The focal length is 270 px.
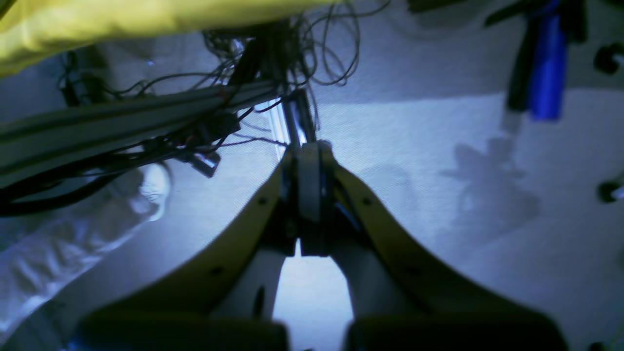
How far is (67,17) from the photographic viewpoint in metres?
0.218

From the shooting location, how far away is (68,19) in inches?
8.63
